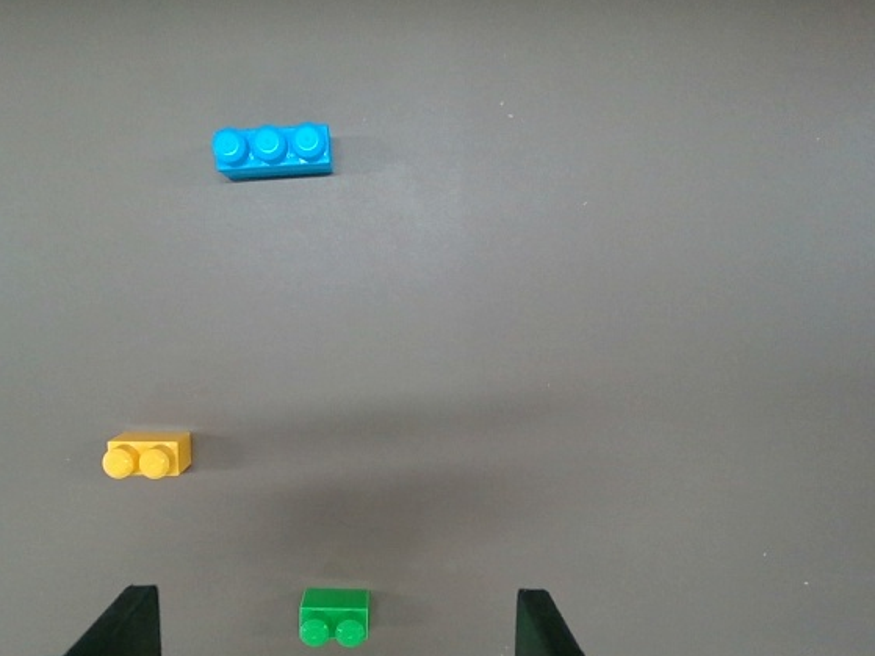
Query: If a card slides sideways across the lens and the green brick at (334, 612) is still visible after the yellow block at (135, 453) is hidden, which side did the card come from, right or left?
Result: Left.
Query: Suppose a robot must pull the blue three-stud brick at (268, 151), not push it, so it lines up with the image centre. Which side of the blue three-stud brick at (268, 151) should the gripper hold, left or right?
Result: Right.
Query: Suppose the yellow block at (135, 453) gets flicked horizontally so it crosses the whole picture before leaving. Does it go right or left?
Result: Right.
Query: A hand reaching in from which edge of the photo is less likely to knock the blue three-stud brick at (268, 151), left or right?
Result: Right.
